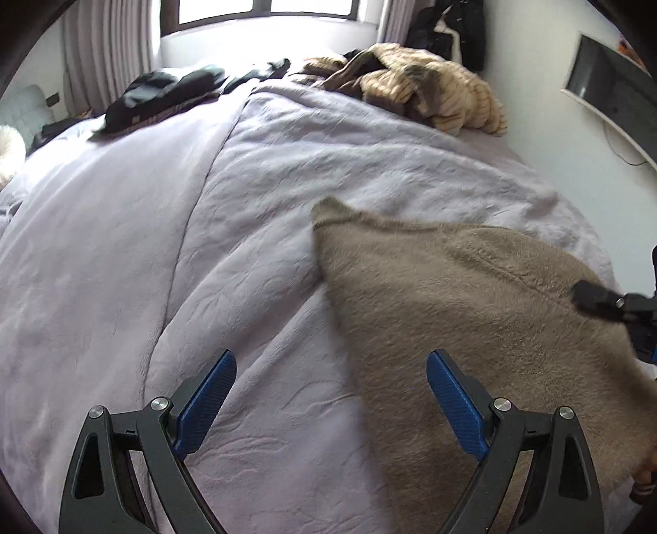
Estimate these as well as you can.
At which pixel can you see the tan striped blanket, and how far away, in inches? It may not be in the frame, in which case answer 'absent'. 431,86, 14 in
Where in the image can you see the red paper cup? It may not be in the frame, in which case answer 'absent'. absent
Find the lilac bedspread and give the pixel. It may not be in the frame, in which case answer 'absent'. 164,229
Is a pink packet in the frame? no
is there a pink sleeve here no
